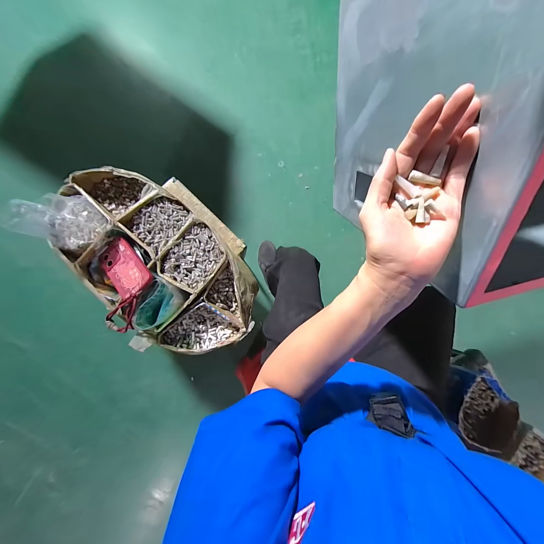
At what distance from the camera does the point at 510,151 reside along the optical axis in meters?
0.174

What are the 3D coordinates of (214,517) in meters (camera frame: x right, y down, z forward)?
(-0.046, 0.197, 0.190)

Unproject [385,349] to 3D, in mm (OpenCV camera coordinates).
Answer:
(269, 184, 558)

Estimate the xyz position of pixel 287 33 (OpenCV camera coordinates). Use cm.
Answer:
(7.8, -122.7, 121.2)

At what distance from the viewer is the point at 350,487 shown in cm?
18.3

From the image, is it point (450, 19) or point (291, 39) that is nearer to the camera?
point (450, 19)

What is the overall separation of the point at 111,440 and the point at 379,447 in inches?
49.06

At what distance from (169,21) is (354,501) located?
6.227 feet

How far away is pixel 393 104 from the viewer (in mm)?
278

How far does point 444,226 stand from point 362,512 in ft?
0.753

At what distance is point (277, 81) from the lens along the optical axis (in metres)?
1.233

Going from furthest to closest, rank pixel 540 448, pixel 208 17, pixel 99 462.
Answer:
pixel 208 17 → pixel 99 462 → pixel 540 448

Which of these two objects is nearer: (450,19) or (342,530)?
(342,530)

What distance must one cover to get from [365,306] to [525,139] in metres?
0.165

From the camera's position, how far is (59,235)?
0.544 m

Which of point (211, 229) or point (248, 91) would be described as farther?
point (248, 91)

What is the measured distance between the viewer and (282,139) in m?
1.142

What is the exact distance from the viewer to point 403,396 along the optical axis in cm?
34.5

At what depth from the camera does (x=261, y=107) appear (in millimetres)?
1200

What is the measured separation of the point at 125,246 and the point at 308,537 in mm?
605

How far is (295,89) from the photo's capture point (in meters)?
1.177

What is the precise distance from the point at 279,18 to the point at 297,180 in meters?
0.854

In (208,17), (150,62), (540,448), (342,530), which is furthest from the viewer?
(150,62)
